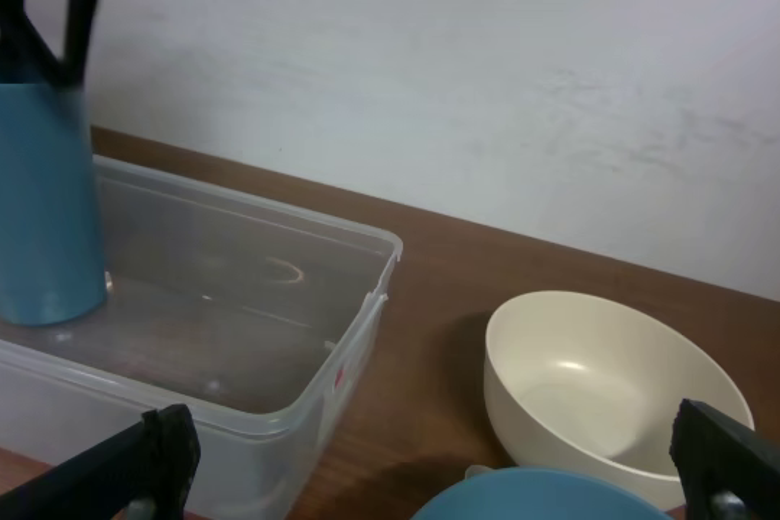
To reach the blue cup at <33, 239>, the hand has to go left.
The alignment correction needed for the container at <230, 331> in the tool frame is 0.15 meters to the left and 0.13 meters down.
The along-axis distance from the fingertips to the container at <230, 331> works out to 0.23 meters.
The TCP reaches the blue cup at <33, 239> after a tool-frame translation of 0.25 meters to the left, 0.04 meters down and 0.20 meters forward.
